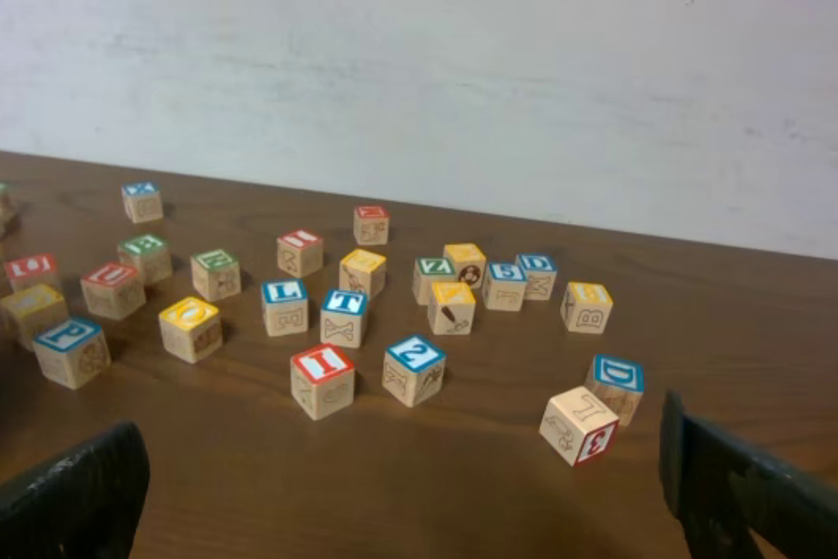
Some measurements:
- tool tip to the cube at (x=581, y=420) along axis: 0.17 m
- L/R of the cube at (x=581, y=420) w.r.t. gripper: right
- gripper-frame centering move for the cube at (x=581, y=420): right 0.10 m / down 0.13 m
